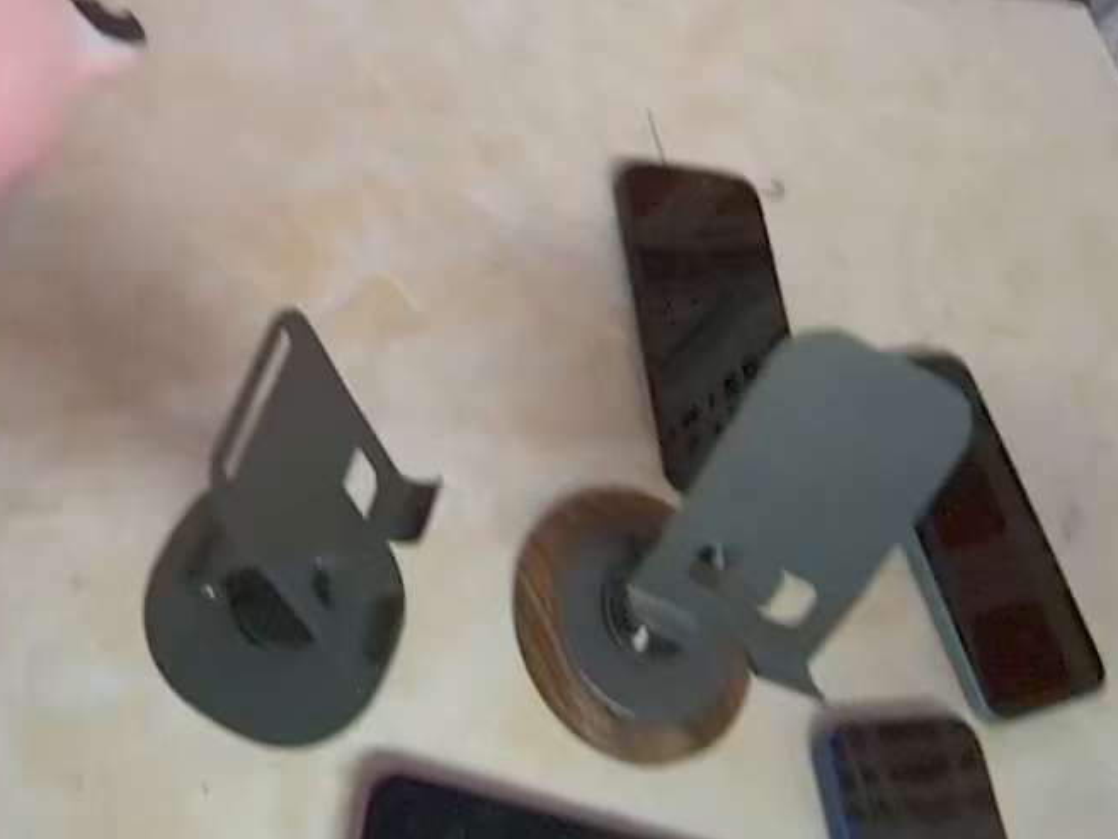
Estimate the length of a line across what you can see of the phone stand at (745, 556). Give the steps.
True size ≈ 16.1 cm
Edges: (544, 699), (966, 401)
Apparent size = √((966 - 544)² + (699 - 401)²) = 517 px
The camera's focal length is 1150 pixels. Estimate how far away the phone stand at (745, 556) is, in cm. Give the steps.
Depth = focal length × true size / apparent size = 1150 × 16.1 / 517 = 35.8 cm
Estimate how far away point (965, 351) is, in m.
0.542
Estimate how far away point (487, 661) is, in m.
0.393
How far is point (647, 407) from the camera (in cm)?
46.4
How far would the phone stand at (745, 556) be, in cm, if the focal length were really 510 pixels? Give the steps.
Depth = focal length × true size / apparent size = 510 × 16.1 / 517 = 15.9 cm
